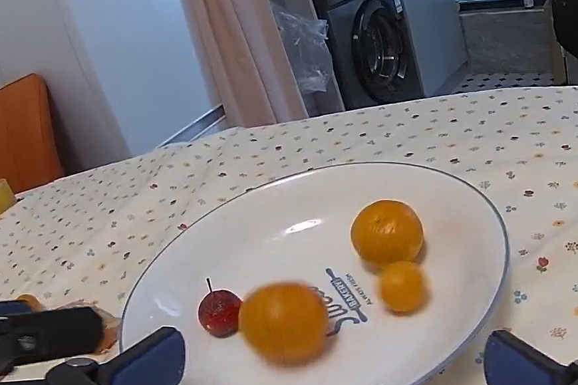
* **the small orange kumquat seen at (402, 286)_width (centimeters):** 2.5
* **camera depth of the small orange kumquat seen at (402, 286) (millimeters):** 239
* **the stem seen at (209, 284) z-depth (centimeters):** 29.3
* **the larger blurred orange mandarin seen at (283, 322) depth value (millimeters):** 221
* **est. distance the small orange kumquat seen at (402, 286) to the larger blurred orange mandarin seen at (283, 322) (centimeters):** 6.1
